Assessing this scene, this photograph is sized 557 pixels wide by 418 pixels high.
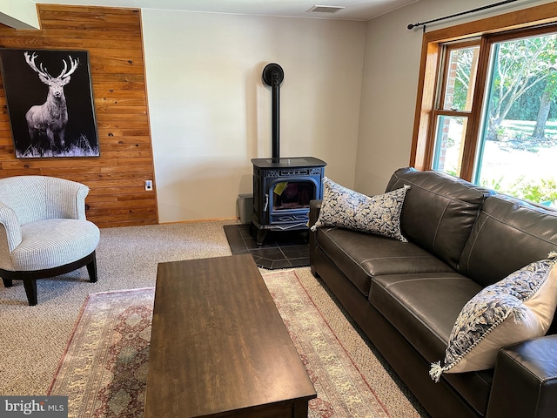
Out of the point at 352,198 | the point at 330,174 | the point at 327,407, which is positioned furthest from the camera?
the point at 330,174

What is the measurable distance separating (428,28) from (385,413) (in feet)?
10.1

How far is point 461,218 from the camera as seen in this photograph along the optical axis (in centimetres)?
230

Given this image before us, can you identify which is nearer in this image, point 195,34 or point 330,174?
point 195,34

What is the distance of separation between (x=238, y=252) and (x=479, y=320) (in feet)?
8.44

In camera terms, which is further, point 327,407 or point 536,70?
point 536,70

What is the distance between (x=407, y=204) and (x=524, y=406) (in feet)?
5.41

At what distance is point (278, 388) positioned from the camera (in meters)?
1.37

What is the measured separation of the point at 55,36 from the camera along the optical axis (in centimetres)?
376

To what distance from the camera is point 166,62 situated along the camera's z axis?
406 centimetres

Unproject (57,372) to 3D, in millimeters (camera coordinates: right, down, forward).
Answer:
(-1179, 872, 2064)

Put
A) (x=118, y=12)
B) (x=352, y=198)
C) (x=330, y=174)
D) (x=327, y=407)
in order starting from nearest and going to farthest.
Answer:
(x=327, y=407)
(x=352, y=198)
(x=118, y=12)
(x=330, y=174)

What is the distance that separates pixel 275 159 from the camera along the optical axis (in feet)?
13.4

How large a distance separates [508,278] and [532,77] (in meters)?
1.73

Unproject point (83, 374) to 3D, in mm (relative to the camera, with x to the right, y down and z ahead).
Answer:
(-1029, 877, 2043)

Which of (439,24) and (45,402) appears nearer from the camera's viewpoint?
(45,402)

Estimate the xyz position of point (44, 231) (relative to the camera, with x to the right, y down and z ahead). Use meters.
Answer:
(-1.71, 0.16, 2.82)

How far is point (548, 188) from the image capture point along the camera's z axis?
8.49 ft

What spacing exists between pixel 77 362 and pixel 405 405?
5.73 ft

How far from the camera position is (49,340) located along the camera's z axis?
7.68 feet

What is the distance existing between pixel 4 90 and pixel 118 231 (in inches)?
68.3

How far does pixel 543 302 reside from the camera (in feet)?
4.74

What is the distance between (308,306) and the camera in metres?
2.74
